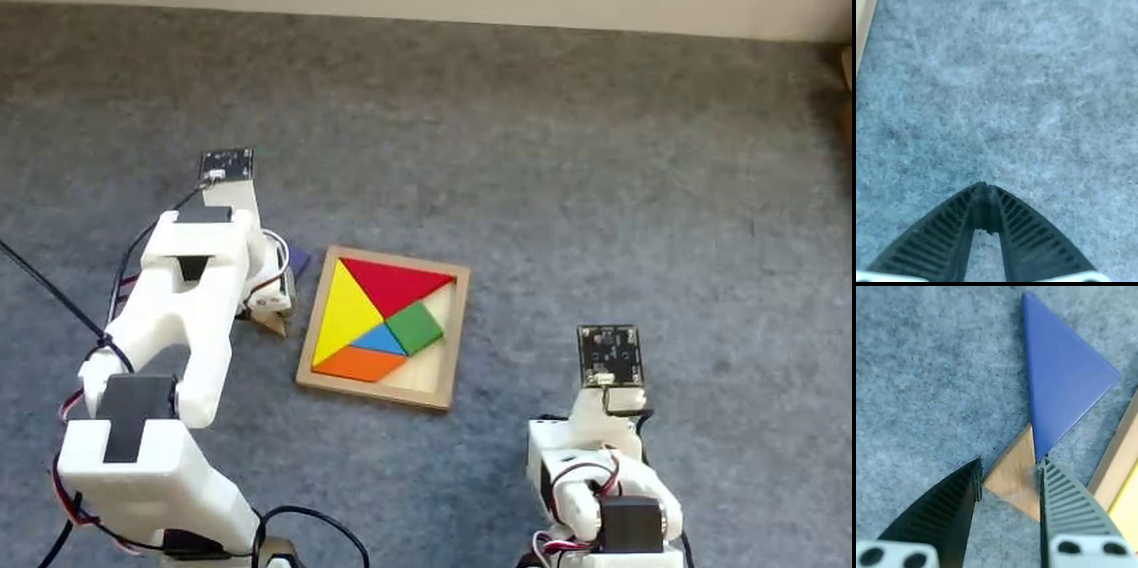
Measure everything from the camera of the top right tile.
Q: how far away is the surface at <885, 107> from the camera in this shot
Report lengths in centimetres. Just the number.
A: 14
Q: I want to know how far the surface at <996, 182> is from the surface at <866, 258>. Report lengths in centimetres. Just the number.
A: 7
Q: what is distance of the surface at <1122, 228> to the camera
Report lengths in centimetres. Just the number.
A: 13
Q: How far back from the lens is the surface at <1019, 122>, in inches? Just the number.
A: 5
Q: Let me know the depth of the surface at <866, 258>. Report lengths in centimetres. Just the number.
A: 13
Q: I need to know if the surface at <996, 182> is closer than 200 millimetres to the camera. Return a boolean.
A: True
